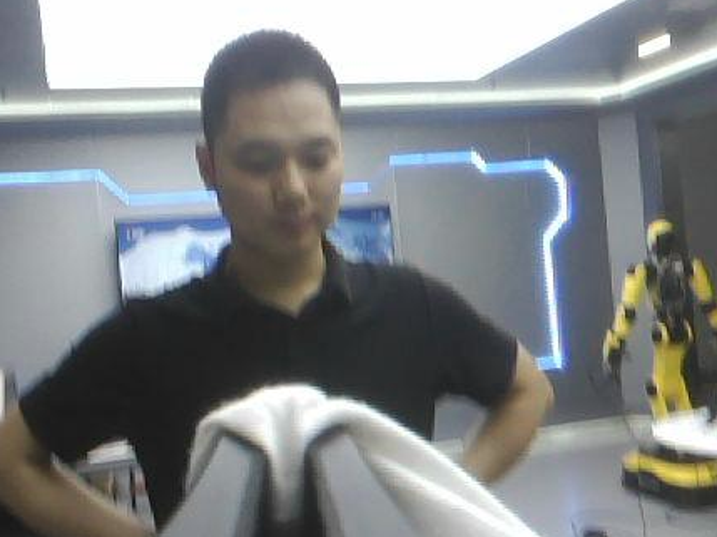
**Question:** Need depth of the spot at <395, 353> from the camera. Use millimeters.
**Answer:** 1046 mm

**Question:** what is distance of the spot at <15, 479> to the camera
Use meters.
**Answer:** 1.000 m

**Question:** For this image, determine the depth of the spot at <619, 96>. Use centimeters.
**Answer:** 622.6 cm

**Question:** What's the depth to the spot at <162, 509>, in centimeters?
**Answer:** 100.7 cm

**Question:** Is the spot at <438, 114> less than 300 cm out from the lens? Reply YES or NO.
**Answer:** NO

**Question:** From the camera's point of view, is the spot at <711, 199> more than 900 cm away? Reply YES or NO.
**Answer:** NO

